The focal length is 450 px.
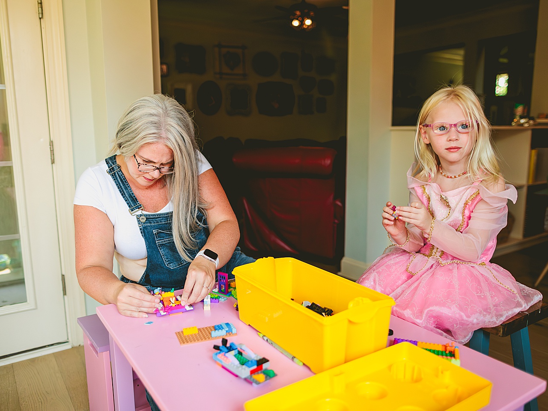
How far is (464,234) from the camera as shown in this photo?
137 centimetres

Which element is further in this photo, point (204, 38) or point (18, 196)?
point (204, 38)

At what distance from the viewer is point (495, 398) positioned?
0.80 metres

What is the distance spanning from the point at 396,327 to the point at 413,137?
233 centimetres

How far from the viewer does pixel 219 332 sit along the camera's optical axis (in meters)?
1.07

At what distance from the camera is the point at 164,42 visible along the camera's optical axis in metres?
6.95

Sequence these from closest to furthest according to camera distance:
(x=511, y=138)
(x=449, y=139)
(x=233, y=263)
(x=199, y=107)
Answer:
(x=449, y=139) → (x=233, y=263) → (x=511, y=138) → (x=199, y=107)

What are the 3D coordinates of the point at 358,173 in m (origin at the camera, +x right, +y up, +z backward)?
(0.64, 0.24, -3.37)

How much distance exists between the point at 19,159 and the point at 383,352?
204 cm

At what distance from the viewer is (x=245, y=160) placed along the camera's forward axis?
3583 mm

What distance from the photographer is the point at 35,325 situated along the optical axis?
235 cm

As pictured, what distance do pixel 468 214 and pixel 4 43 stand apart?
2154mm

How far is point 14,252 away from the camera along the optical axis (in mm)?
2291

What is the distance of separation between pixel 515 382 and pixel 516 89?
7.10 meters

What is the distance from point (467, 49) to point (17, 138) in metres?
7.27

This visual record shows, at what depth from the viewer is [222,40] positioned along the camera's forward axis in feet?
24.0

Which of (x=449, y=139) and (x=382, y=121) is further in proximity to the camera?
(x=382, y=121)

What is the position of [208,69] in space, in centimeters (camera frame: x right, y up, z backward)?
(-106, 219, -721)

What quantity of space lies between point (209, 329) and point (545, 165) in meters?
4.34

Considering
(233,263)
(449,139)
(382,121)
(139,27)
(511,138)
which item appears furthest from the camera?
(511,138)

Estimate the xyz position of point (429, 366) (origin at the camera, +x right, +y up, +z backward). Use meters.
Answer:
(0.29, -0.30, -0.85)

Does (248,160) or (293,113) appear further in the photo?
(293,113)

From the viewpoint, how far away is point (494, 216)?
4.58 ft
